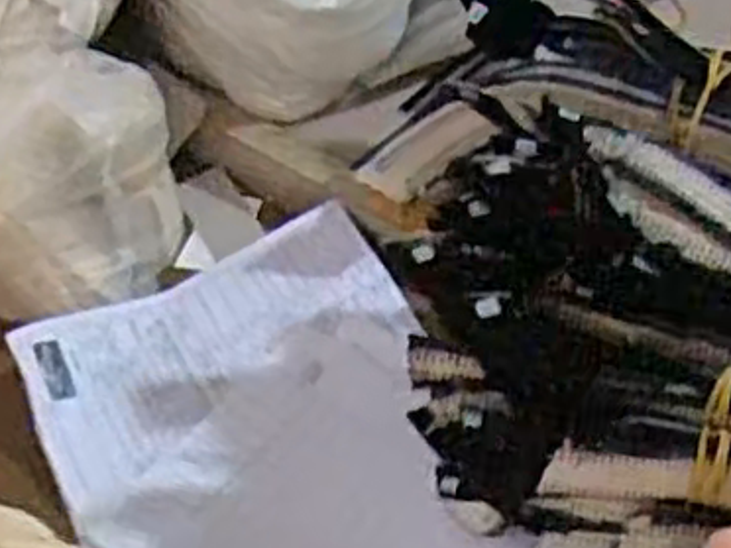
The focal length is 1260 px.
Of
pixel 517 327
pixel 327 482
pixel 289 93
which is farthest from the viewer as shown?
pixel 289 93

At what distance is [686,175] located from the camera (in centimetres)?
39.1

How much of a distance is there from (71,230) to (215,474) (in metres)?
0.114

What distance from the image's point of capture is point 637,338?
386mm

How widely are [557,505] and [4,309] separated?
239 mm

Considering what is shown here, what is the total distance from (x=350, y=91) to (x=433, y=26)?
0.047 m

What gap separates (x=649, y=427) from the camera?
375 mm

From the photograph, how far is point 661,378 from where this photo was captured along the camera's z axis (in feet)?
1.249

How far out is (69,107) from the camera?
1.603 ft

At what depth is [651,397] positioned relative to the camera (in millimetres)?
379

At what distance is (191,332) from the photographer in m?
0.506

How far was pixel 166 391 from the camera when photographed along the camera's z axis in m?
0.488

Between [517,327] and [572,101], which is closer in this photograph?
[517,327]

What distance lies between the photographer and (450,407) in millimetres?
394

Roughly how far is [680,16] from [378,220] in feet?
0.665

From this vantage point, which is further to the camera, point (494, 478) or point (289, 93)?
point (289, 93)

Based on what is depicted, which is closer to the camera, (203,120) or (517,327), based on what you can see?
(517,327)

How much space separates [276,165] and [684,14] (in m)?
0.217

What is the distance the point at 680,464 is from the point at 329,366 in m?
0.160

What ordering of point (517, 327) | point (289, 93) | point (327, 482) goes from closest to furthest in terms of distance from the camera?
point (517, 327), point (327, 482), point (289, 93)

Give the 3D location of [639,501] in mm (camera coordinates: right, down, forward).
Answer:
(84, 70, 384)

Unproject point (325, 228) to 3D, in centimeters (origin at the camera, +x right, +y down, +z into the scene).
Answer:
(-1.6, -1.9, 52.4)

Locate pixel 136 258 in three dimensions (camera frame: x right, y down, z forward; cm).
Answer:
(-9.5, -0.7, 53.1)
